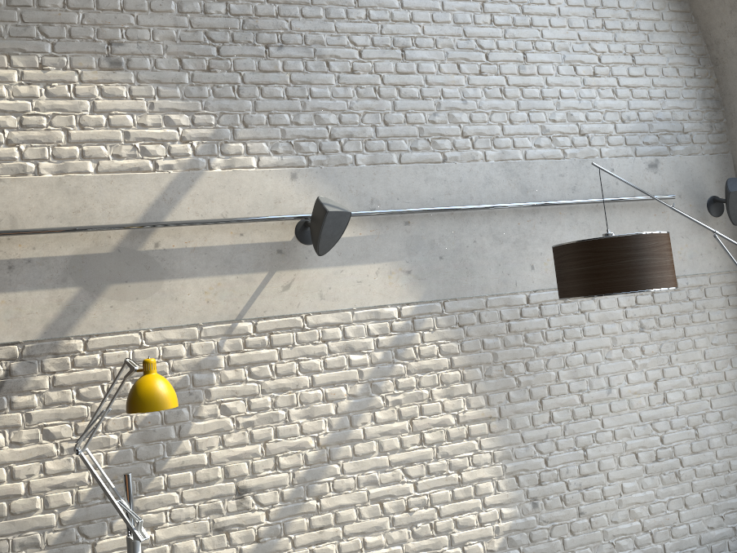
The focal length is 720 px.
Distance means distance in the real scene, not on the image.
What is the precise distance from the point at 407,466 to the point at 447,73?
7.37 ft

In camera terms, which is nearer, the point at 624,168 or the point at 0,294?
the point at 0,294

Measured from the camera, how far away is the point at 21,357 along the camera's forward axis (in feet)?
11.0

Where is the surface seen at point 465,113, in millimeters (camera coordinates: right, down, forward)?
(572, -963, 4233)

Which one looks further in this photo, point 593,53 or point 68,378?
point 593,53

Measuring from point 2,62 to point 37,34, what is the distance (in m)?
0.22

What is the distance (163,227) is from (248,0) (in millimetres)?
1338

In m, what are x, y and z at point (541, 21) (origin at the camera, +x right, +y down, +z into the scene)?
(1.09, -1.60, 4.47)

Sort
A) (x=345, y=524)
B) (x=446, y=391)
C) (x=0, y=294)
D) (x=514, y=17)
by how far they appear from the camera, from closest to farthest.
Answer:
1. (x=0, y=294)
2. (x=345, y=524)
3. (x=446, y=391)
4. (x=514, y=17)

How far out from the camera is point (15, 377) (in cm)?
333

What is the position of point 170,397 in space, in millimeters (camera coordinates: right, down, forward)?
(-772, 471, 2834)

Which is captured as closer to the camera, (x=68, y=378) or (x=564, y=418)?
(x=68, y=378)

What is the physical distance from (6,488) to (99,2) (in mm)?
2383

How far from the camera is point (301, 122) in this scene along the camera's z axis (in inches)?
153

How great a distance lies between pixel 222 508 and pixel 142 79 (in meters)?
2.18

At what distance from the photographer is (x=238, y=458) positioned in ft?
11.9

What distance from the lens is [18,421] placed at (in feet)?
10.9

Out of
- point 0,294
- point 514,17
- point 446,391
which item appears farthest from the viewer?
point 514,17

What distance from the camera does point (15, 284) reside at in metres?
3.35

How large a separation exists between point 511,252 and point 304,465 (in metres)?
1.69

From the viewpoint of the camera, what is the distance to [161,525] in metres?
3.49

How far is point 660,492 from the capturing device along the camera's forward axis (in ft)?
14.6

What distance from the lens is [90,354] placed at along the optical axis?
3445 millimetres
